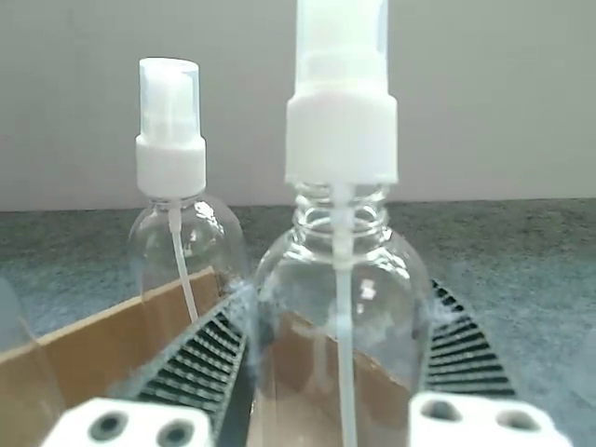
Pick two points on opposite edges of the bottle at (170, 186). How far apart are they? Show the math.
Real span ≈ 8.6 cm
Edge pixels: (140, 62), (201, 308)
Apparent span = √((201 - 140)² + (308 - 62)²) = 253 px
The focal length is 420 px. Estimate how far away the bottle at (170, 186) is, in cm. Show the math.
Distance = focal length × real span / apparent span = 420 × 8.6 / 253 = 14.3 cm
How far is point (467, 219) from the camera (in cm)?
33.9
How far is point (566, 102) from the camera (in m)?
0.34
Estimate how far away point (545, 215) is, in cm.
33.3
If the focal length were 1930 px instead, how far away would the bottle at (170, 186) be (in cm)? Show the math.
Distance = focal length × real span / apparent span = 1930 × 8.6 / 253 = 65.6 cm
